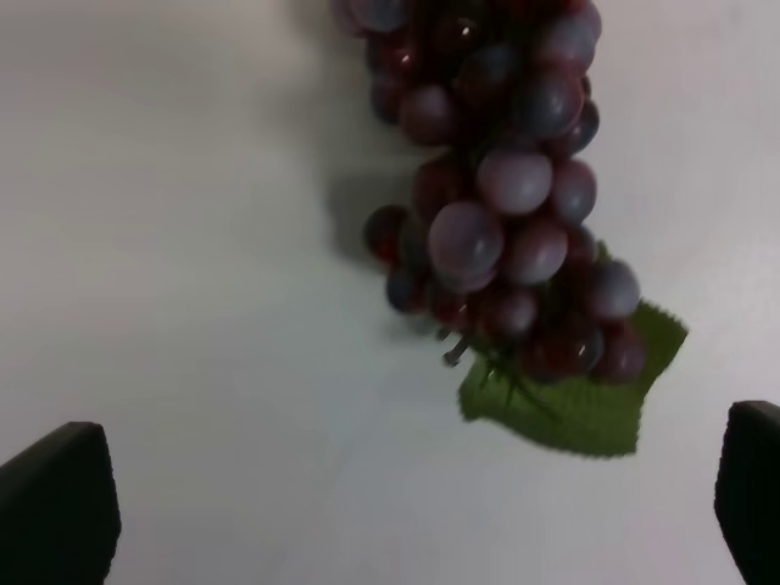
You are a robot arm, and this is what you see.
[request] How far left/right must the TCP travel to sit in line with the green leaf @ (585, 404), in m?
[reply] 0.055 to the right
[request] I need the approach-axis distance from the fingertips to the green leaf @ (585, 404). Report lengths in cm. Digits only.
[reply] 9.1
